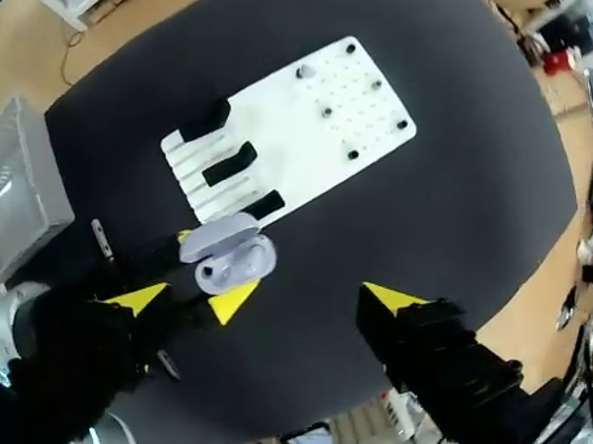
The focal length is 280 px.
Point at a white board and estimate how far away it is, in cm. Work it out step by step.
Location: (304, 123)
Opposite edges: (255, 84), (320, 194)
Size in pixels = sqrt((320 - 255)**2 + (194 - 84)**2) = 128 px
Real size ~ 15.8 cm
Depth = focal length * real size / size in pixels = 280 * 15.8 / 128 = 34.6 cm
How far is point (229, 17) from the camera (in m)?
0.335
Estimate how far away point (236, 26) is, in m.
0.334
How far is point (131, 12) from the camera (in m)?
1.125
